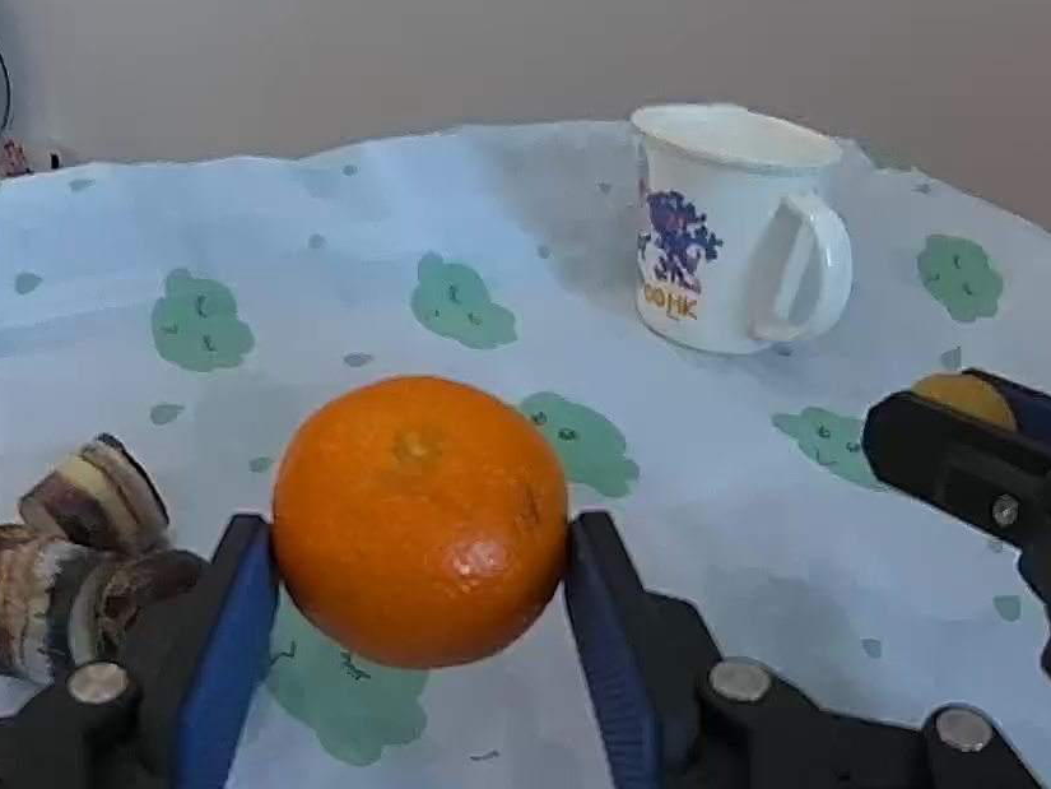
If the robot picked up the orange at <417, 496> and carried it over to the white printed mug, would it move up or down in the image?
Up.
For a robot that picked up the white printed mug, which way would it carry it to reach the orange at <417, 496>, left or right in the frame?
Left.
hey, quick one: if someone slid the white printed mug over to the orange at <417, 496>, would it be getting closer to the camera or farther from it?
Closer.
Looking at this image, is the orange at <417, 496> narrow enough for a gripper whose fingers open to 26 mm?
Nope.
